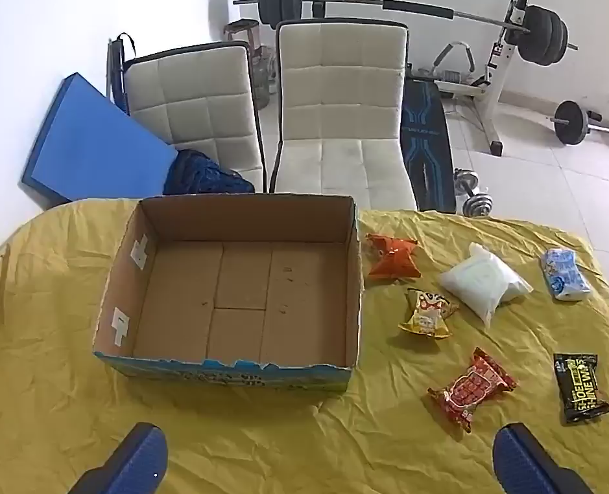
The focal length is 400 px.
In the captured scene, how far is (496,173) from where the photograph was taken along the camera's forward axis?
1.768 meters

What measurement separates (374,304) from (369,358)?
0.281 feet

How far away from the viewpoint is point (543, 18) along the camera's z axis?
134.3 cm

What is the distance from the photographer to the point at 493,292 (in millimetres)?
561

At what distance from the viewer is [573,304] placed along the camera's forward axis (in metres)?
0.578

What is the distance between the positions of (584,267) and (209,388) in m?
0.691

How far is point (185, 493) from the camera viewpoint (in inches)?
15.33

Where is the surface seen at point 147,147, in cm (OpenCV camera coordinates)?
(-41.9, -27.5, 99.4)

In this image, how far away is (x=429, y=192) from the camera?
5.005 ft

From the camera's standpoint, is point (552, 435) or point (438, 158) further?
point (438, 158)

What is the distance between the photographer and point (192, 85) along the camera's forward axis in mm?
1010

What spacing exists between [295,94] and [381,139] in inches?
12.61

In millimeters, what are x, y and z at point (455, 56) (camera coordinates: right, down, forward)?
(783, -1062, 1875)

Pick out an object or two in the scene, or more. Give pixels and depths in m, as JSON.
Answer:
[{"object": "yellow-covered table", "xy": [294, 485], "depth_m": 0.403}, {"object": "empty cardboard box", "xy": [235, 291], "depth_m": 0.581}, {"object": "blue mat", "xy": [93, 142], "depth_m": 0.817}]

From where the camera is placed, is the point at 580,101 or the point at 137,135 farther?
the point at 580,101

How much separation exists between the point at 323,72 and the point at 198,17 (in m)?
0.744

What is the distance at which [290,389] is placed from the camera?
1.559 ft

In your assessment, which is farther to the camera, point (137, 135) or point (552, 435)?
point (137, 135)
